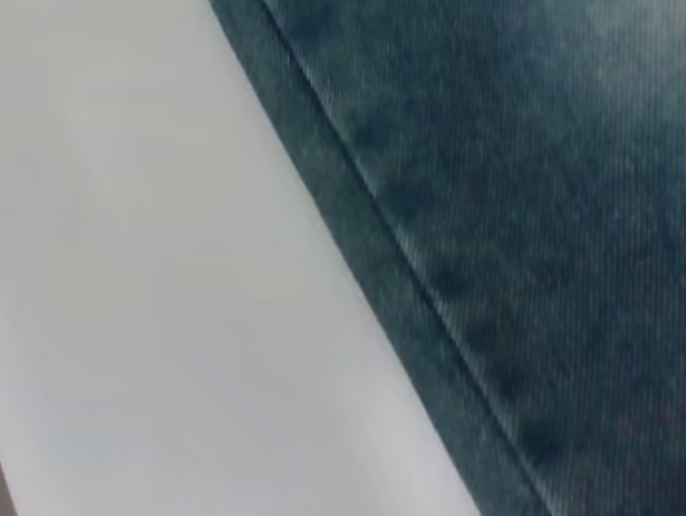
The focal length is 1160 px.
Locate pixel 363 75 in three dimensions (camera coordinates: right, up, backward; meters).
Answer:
(0.004, 0.038, -0.238)

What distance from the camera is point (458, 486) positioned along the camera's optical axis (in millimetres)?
219

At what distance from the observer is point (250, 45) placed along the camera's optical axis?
0.822 ft

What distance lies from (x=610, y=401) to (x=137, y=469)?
9.9cm

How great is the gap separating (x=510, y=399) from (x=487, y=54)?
6.8cm

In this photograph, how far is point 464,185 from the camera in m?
0.226

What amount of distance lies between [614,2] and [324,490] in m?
0.109

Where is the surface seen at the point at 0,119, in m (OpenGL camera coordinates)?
(-0.082, 0.033, -0.275)

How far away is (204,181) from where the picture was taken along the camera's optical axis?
0.251 m

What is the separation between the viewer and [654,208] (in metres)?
0.212

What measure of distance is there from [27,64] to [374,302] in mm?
108

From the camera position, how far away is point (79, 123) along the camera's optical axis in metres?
0.266

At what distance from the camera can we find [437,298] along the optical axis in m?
0.224

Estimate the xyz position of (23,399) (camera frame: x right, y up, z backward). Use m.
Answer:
(-0.071, -0.032, -0.260)

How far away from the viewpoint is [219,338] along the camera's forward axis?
24.3 cm

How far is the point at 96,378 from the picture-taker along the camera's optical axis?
0.831ft

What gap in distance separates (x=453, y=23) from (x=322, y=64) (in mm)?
29

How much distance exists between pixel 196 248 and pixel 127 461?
0.154 ft
